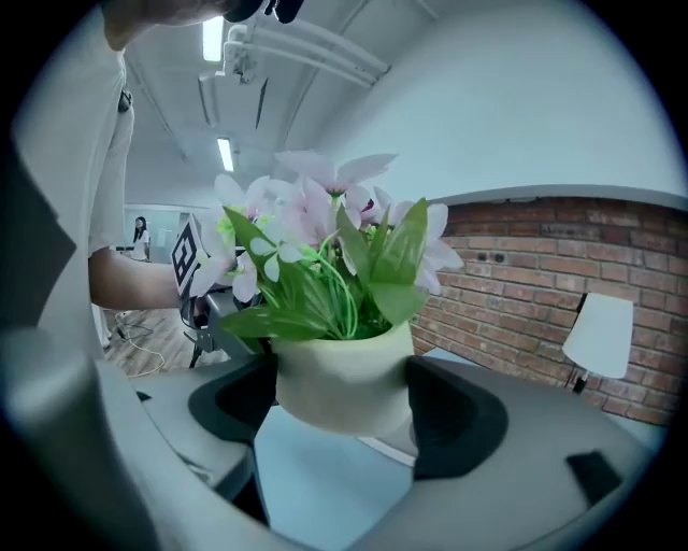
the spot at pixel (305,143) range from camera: 241.7 cm.
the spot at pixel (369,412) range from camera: 6.5 cm.
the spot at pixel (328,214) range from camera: 7.8 cm.
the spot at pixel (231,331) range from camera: 7.1 cm.
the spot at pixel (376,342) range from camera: 6.6 cm.
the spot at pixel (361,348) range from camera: 6.4 cm.
